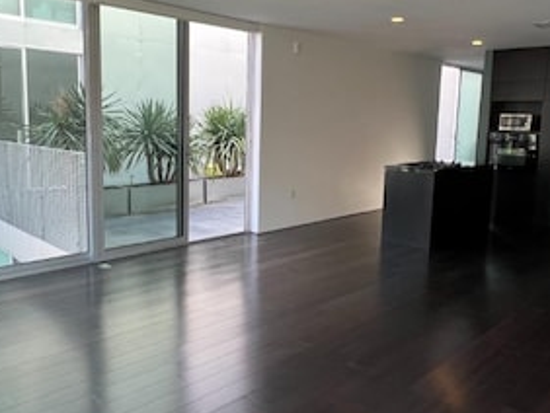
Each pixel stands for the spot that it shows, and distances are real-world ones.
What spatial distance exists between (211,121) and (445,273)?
426 cm

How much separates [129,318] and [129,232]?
1.90 m

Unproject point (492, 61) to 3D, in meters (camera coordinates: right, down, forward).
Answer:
(3.29, -2.22, 8.17)

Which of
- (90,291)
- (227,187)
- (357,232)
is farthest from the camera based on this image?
(227,187)

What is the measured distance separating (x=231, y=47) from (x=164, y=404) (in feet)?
22.5

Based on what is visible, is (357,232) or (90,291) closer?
(90,291)

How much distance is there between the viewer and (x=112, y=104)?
530 centimetres

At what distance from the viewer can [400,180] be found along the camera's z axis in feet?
21.1

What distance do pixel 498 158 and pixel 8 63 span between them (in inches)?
261

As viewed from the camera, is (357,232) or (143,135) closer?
(143,135)

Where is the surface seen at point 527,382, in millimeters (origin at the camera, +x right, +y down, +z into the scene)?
(1446, 1005, 3171)

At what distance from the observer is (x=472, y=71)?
11065mm

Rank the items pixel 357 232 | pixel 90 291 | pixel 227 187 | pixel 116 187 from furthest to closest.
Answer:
pixel 227 187, pixel 357 232, pixel 116 187, pixel 90 291

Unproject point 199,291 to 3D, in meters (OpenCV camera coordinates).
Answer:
(-0.65, 0.72, 4.66)

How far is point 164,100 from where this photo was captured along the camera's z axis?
5783 millimetres

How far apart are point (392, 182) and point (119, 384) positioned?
4.38m

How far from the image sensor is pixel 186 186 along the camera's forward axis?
20.2ft

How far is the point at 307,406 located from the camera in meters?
2.86

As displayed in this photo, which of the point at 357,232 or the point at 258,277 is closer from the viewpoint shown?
the point at 258,277

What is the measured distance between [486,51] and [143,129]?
18.0 ft

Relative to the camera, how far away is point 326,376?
3175 millimetres

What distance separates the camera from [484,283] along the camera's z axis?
506cm

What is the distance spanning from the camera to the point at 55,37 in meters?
4.84
